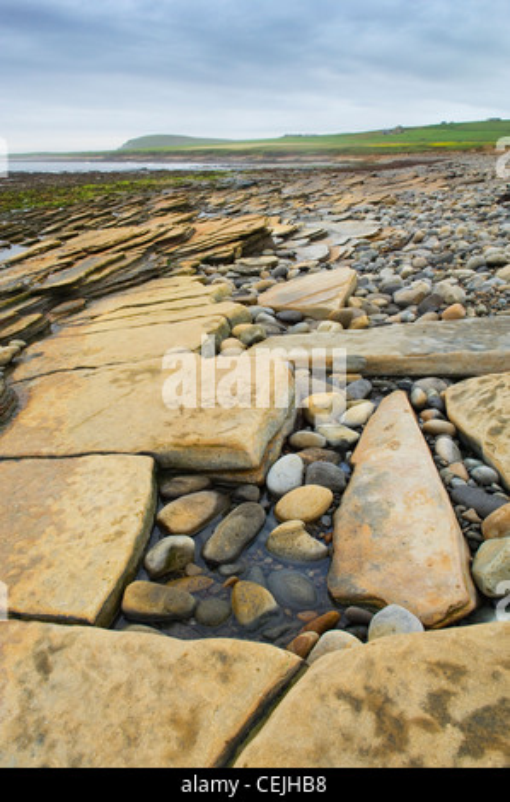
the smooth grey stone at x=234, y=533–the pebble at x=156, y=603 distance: 0.30 metres
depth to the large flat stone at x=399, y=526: 1.50 metres
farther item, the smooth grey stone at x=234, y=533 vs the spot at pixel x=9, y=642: the smooth grey stone at x=234, y=533
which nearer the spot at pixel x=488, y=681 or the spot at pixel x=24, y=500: the spot at pixel x=488, y=681
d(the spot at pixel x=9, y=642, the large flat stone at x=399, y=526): 0.95 metres
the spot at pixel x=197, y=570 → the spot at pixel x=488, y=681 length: 0.75 metres
